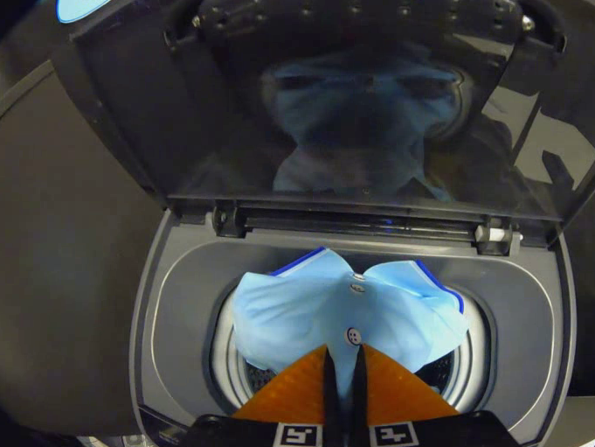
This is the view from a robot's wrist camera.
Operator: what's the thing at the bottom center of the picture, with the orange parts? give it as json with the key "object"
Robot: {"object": "robot gripper"}
Operator: At what distance from the camera does the point at (x=296, y=415) appear in cm? No need to be exact. Leave out the unit.
Robot: 8
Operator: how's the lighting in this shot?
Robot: it's fairly dim overall, with some glare and reflections on the dark lid.
Operator: Report the depth value at the top-loading washing machine located at (x=528, y=333). Report lengths in cm. No need to be exact. Leave out the unit.
Robot: 15
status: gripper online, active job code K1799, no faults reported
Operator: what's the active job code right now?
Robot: the active job code is K1799.
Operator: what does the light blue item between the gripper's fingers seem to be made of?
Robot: some kind of fabric
